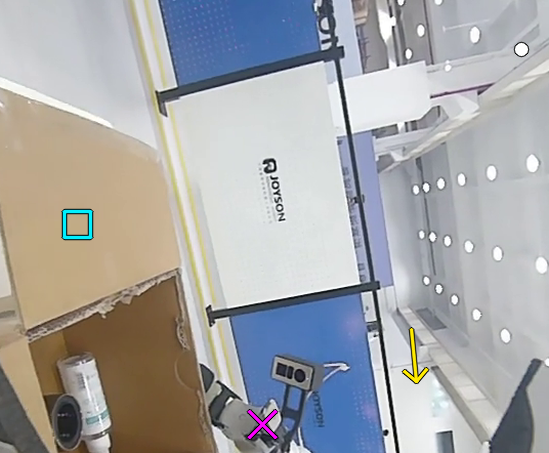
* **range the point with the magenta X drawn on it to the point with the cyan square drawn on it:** 0.36 meters.
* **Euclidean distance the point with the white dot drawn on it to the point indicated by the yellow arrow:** 4.14 meters.
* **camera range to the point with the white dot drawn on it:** 5.64 meters.
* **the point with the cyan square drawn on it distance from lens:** 0.29 meters.
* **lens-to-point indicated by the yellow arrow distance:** 6.60 meters.
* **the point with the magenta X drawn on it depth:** 0.54 meters.
